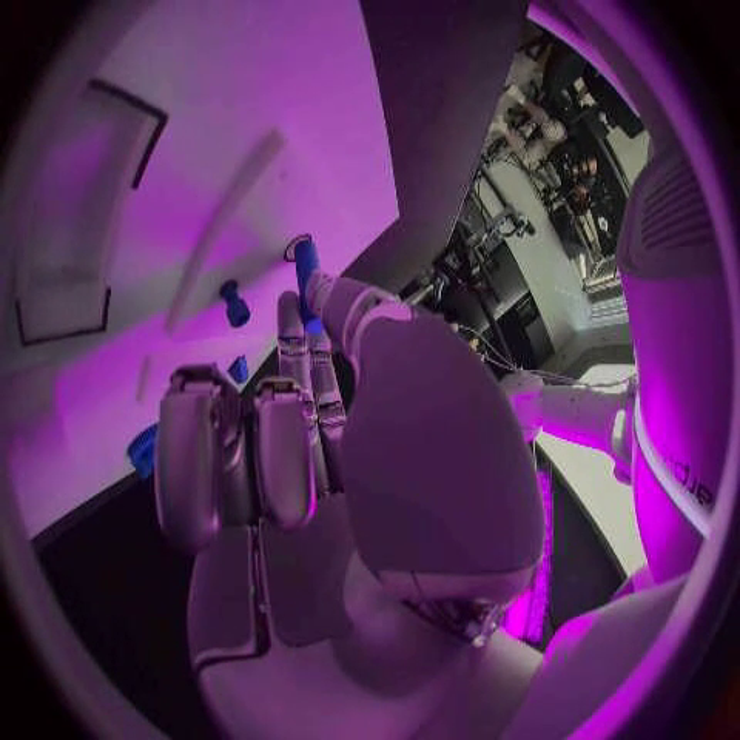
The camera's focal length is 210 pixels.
### quick q: the spot at x=417, y=222 under 10 centimetres from the cam?
no

### Let me know whether the spot at x=520, y=410 is farther from the camera than 20 centimetres.
yes

### Depth order question: does the spot at x=258, y=353 come after the spot at x=190, y=235 going away from the camera?
yes

### Is the spot at x=370, y=261 farther from the camera than the spot at x=417, y=182?
yes

### Range to the spot at x=383, y=182, in centimetres?
Maybe 14.0 centimetres.

### Between the spot at x=258, y=353 and the spot at x=417, y=222, how far is it, in centimetres?
It comes to 25.2 centimetres.

### How far would I have to move to get from the spot at x=417, y=182 to the spot at x=370, y=261 in a straight line, in centimetres?
Close to 10.8 centimetres.

